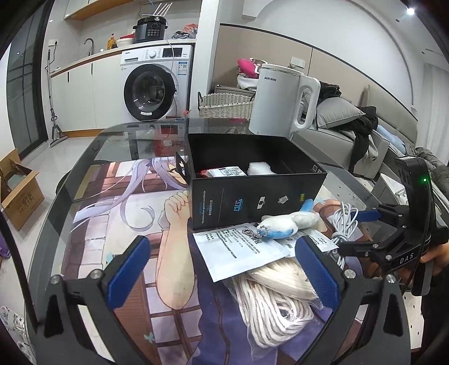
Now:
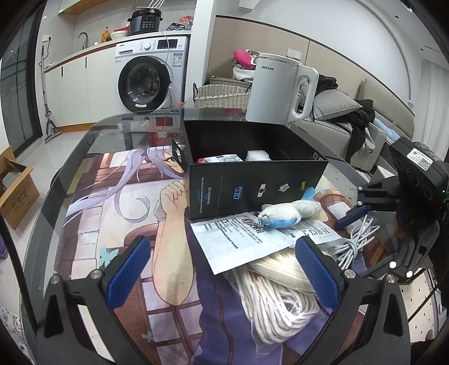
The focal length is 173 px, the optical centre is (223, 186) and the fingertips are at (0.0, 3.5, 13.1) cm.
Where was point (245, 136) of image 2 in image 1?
[247, 149]
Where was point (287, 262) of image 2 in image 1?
[283, 271]
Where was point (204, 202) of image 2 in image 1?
[206, 213]
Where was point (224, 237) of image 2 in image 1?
[224, 247]
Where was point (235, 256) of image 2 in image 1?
[233, 265]
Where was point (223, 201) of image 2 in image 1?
[224, 213]
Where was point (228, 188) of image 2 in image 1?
[228, 201]
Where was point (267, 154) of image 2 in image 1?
[268, 165]
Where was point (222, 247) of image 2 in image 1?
[222, 257]
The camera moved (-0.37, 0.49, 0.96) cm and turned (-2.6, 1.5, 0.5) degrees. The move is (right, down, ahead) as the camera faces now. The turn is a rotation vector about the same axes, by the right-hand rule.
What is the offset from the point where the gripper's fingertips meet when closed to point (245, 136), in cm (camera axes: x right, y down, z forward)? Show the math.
In image 1: (247, 149)
Lens distortion: small
Without the rotation = (247, 149) rotated by (2.6, -1.5, -0.5) degrees = (242, 141)
Disparity in y = 141 − 136 = 5 px, too small to triangulate
Estimated depth ≈ 27.2 cm
Right of the camera ≈ 3.5 cm
Down from the camera ≈ -8.1 cm
From the fingertips = (right, down, depth) − fingertips = (3.5, -8.1, 27.2) − (0.0, 3.5, 13.1) = (3.5, -11.6, 14.1) cm
If I closed now, would that point be between the fingertips? no
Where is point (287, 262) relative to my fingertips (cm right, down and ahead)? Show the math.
In image 1: (283, 271)
Lens distortion: significant, but it mostly cancels in the depth
Without the rotation = (283, 271) rotated by (2.6, -1.5, -0.5) degrees = (277, 260)
Disparity in x = 277 − 287 = -10 px
Pixels from centre = 277 − 223 = 54 px
Depth = (focal length × move right − pixels from centre × move ahead) / disparity = (173 × (-0.37) − 54 × 0.96) / (-10) = (-64.01 − 51.84) / (-10) = -115.85 / (-10) = 11.6 cm
Right of the camera ≈ 4.8 cm
Down from the camera ≈ 5.8 cm
From the fingertips = (right, down, depth) − fingertips = (4.8, 5.8, 11.6) − (0.0, 3.5, 13.1) = (4.8, 2.3, -1.5) cm
If I closed now, would that point be between the fingertips? maybe
